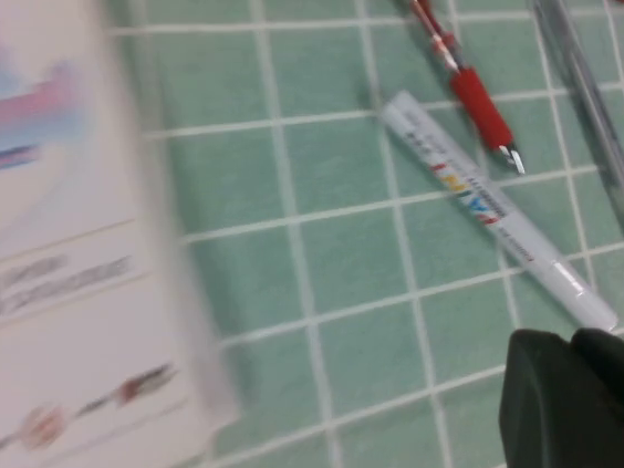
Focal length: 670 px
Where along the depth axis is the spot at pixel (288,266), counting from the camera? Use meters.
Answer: 0.238
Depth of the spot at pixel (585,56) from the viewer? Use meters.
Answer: 0.297
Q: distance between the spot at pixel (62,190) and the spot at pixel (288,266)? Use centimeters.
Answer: 7.9
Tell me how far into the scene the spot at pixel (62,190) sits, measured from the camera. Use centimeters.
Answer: 20.8
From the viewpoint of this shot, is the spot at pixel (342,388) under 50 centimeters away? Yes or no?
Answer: Yes.
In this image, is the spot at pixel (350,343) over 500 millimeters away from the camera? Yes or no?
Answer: No.
